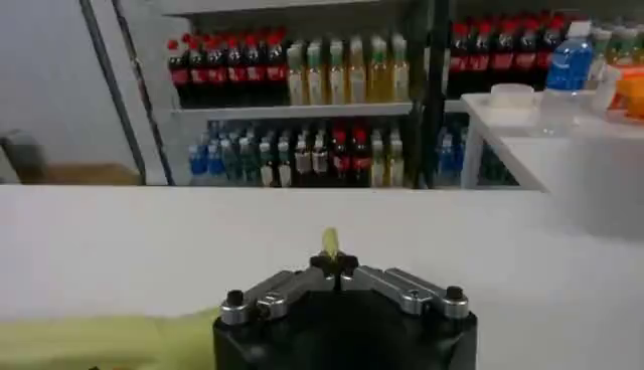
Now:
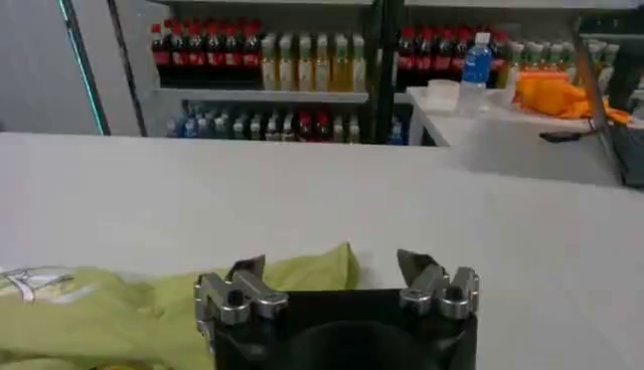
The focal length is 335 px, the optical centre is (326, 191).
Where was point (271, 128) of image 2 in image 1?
[300, 146]
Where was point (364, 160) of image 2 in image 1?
[426, 217]
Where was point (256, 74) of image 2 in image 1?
[282, 88]
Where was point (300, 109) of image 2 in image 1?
[333, 123]
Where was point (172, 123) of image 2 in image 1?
[194, 145]
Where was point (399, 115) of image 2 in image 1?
[451, 126]
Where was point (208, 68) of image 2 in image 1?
[230, 85]
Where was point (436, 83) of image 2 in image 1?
[502, 89]
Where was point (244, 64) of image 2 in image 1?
[268, 78]
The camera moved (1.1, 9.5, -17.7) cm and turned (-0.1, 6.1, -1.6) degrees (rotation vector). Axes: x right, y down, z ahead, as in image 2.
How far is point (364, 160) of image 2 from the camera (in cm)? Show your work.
Same point in image 1: (426, 217)
Lens distortion: small
With the camera's turn undone = (426, 217) rotated by (0.1, -6.1, 1.6) degrees = (387, 218)
Disparity in y = 218 - 160 = 58 px
Pixels from centre = 218 - 191 = 27 px
Depth = (focal length · move down - pixels from centre · move ahead) / disparity = (335 · 9.5 - 27 · (-17.7)) / 58 = (3182.5 - (-477.9)) / 58 = 3660.4 / 58 = 63.1 cm
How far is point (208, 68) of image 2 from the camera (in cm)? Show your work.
Same point in image 1: (230, 85)
Lens distortion: small
With the camera's turn undone = (230, 85) rotated by (0.1, -6.1, 1.6) degrees = (193, 77)
Disparity in x = 193 - 208 = -15 px
Pixels from centre = 193 - 326 = -133 px
Depth = (focal length · move right - pixels from centre · move ahead) / disparity = (335 · 1.1 - (-133) · (-17.7)) / (-15) = (368.5 - 2354.1) / (-15) = -1985.6 / (-15) = 132.4 cm
